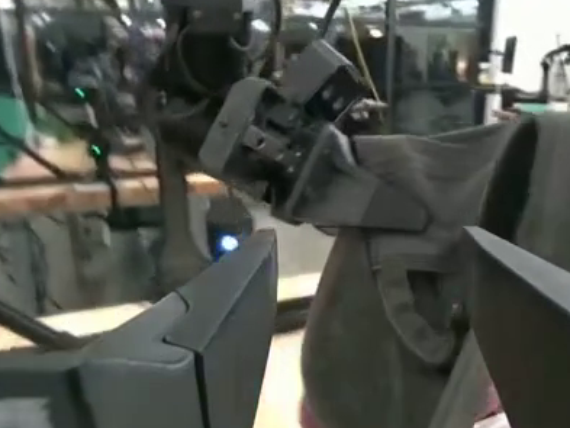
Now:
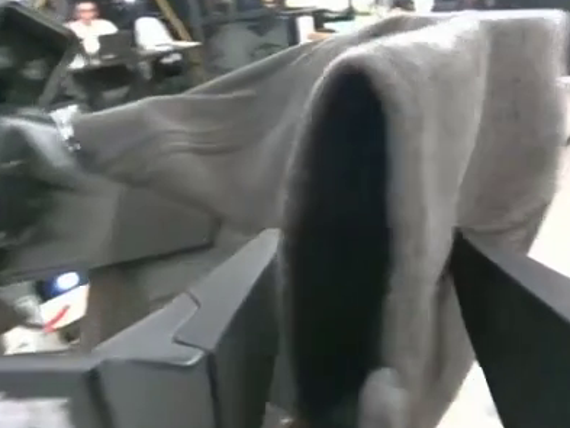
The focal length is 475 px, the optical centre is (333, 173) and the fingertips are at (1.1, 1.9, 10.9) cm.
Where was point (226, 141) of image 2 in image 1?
[444, 173]
